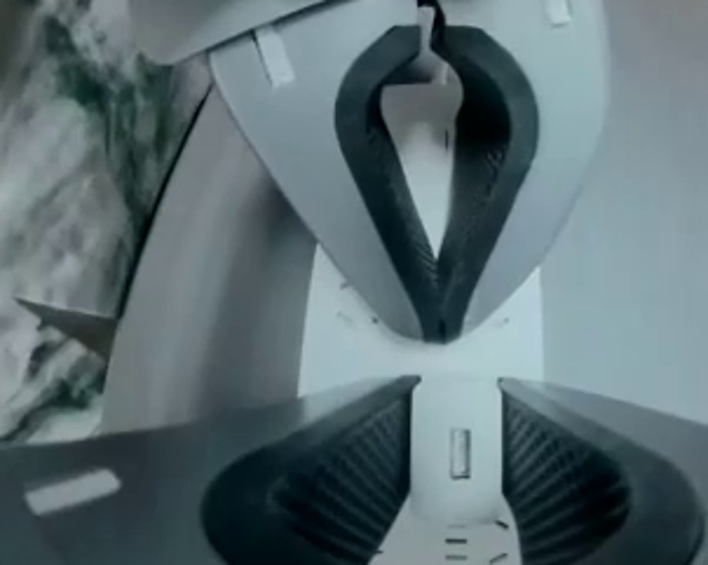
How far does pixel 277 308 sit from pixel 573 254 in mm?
129

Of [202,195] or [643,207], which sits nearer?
[643,207]

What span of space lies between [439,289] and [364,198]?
39 millimetres

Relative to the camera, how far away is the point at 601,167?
12.8 centimetres

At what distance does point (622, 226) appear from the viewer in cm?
12.2

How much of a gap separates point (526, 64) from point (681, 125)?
13.1cm

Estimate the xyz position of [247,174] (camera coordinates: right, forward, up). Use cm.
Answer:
(-5.7, 18.3, 5.4)

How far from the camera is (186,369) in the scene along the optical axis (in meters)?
0.171

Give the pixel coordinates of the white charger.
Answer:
(448, 519)

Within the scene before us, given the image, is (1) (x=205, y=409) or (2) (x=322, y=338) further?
(1) (x=205, y=409)

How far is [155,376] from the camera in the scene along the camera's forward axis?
17.6cm

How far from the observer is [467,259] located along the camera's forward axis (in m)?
0.103

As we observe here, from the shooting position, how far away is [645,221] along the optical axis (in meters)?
0.119

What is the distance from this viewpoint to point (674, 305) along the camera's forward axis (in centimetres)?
11.0

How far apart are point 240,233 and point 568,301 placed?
0.152m

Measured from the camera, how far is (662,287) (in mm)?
112

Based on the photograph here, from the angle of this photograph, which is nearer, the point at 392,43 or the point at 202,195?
the point at 392,43

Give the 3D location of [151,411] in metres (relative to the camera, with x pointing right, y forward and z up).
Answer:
(-0.101, 0.173, -0.065)
